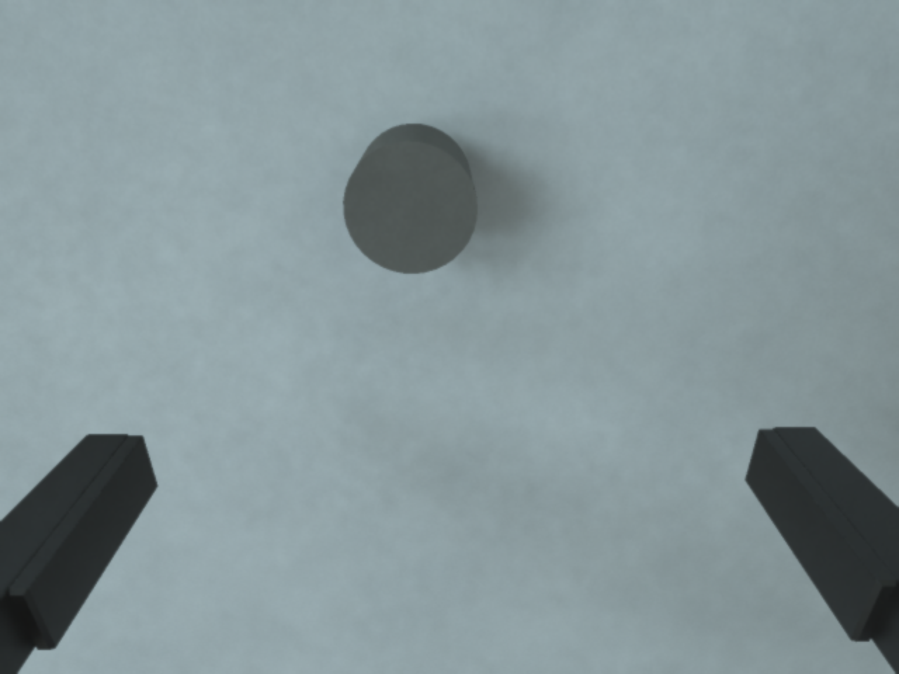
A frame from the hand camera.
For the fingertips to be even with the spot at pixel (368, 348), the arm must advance 5 cm.
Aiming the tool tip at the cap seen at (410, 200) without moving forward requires 1 cm to the left and 4 cm up.
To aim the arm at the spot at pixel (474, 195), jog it 0 cm to the right and 4 cm up.
